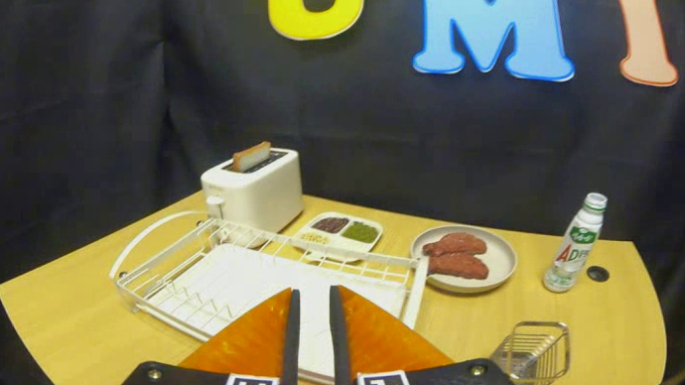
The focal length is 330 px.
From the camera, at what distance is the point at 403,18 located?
23.94 inches

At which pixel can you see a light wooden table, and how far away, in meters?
(69, 318), 0.335 meters

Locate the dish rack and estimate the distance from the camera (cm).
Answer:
(148, 289), 44.2 cm

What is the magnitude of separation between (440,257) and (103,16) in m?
1.095

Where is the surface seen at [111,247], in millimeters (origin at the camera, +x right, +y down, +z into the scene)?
(-475, 147, 548)

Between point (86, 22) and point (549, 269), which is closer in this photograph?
point (549, 269)

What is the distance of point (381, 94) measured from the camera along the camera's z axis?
2.303ft

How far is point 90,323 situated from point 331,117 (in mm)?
712

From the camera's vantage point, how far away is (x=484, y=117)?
0.627 m

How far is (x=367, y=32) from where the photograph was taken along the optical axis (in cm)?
65.3

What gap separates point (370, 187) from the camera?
80.2 centimetres

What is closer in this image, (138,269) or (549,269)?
(138,269)

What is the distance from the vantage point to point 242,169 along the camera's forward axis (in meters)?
0.599

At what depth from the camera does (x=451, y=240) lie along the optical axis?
0.595m

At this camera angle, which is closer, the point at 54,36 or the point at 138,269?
the point at 138,269

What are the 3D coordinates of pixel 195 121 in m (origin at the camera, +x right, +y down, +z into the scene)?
(-0.463, -0.250, 0.926)

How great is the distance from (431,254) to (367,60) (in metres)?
0.497

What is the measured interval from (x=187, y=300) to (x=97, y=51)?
808 mm

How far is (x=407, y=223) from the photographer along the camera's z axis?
28.29 inches

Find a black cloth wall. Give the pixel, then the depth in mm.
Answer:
(69, 89), 610 mm
